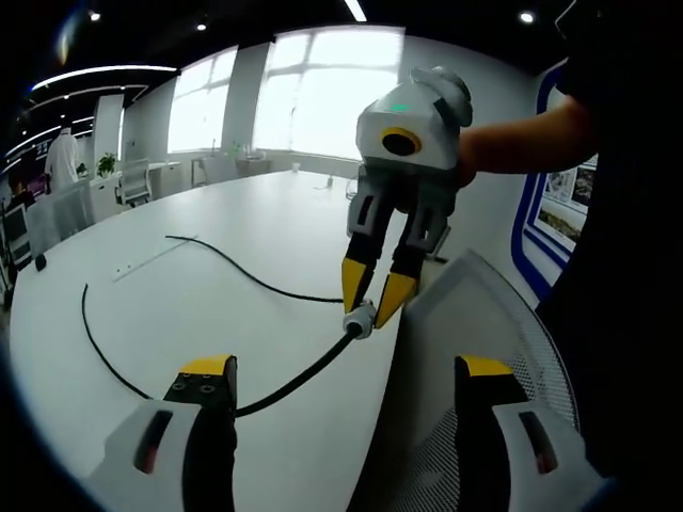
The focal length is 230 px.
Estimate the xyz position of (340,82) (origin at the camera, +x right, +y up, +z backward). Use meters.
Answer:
(-0.049, 2.040, -2.050)

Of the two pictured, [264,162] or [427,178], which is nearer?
[427,178]

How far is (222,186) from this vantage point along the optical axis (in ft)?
3.89

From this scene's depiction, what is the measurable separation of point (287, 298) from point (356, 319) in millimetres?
260

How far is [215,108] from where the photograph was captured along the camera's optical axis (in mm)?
2641

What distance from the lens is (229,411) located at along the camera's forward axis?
6.0cm

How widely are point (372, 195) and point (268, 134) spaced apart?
3.07 meters

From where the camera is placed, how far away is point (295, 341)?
31.2cm

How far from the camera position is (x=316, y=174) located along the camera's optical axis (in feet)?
6.58

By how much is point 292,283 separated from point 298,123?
265.6 cm

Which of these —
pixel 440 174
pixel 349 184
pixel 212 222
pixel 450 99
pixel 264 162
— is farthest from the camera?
pixel 264 162

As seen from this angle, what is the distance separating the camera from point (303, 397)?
23.2 centimetres

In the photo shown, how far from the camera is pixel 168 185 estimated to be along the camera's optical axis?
2.68m

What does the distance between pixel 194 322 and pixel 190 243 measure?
1.048 ft

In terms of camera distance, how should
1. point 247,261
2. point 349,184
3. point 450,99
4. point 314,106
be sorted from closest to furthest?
point 450,99 → point 247,261 → point 349,184 → point 314,106

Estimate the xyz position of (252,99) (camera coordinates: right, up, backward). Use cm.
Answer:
(-130.2, 222.1, -240.1)

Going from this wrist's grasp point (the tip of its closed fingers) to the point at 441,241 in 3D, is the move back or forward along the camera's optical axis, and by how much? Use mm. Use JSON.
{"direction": "forward", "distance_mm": 53}

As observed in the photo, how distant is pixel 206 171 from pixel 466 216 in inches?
94.09

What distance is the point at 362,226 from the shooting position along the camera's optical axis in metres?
0.19

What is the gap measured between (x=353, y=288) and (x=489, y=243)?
2.38m

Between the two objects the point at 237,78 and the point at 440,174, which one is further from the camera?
the point at 237,78

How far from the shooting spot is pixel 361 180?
0.637ft

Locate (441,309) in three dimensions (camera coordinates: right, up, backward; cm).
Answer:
(15.9, -8.6, -34.3)

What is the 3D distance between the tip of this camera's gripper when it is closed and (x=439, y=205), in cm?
13.5

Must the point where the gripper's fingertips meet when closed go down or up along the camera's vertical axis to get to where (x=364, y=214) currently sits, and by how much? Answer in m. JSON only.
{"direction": "up", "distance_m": 0.096}

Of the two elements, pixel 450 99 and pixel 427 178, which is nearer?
pixel 450 99

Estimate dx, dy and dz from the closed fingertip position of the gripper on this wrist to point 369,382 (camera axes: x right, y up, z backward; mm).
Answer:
(29, -106, -150)
